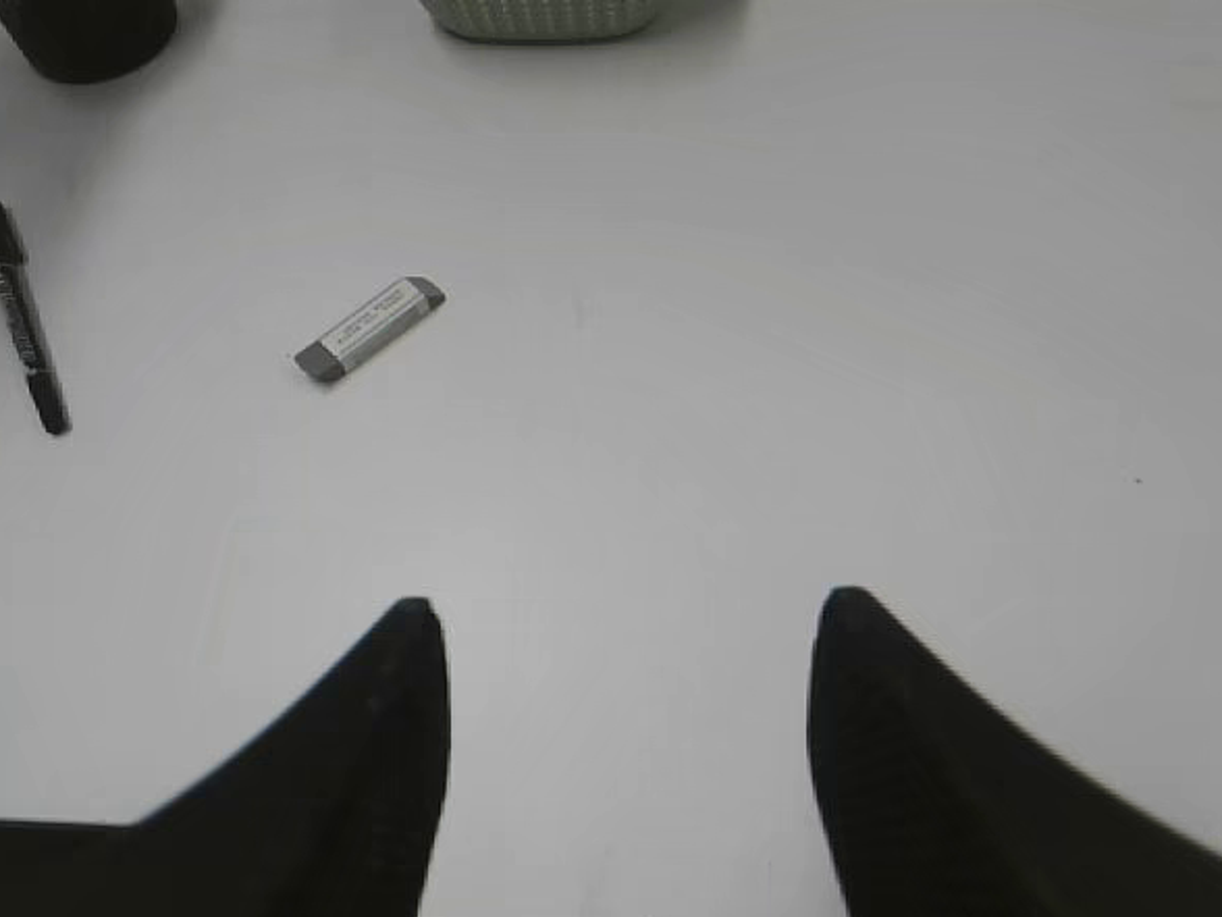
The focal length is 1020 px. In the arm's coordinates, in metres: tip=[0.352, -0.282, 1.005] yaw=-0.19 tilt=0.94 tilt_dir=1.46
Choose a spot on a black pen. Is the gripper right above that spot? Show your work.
Black pen: at (3, 250)
Where the gripper would land: (694, 896)
Gap right in the picture: about -0.287 m
Gap up in the picture: about 0.264 m
Picture right, in the arm's axes = (cos(yaw), sin(yaw)) = (cos(-0.19), sin(-0.19)) = (0.982, -0.189)
Picture up, in the arm's axes = (-sin(yaw), cos(yaw)) = (0.189, 0.982)
Move = gap right * picture right + gap up * picture up = -0.287 * (0.982, -0.189) + 0.264 * (0.189, 0.982) = (-0.232, 0.313) m
Target = tip + move = (0.352, -0.282) + (-0.232, 0.313) = (0.120, 0.031) m
Length of the move = sqrt((-0.232)^2 + 0.313^2) = 0.390 m
Lined up (within 0.02 m)? 0.390 >= 0.02, so no
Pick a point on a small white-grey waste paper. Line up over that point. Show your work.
Small white-grey waste paper: at (410, 300)
Where the gripper would land: (694, 896)
Gap right in the picture: about -0.105 m
Gap up in the picture: about 0.224 m
Picture right, in the arm's axes = (cos(yaw), sin(yaw)) = (cos(-0.19), sin(-0.19)) = (0.982, -0.189)
Picture up, in the arm's axes = (-sin(yaw), cos(yaw)) = (0.189, 0.982)
Move = gap right * picture right + gap up * picture up = -0.105 * (0.982, -0.189) + 0.224 * (0.189, 0.982) = (-0.061, 0.240) m
Target = tip + move = (0.352, -0.282) + (-0.061, 0.240) = (0.291, -0.042) m
Length of the move = sqrt((-0.061)^2 + 0.240^2) = 0.248 m
Already lined up (within 0.02 m)? 0.248 >= 0.02, so no
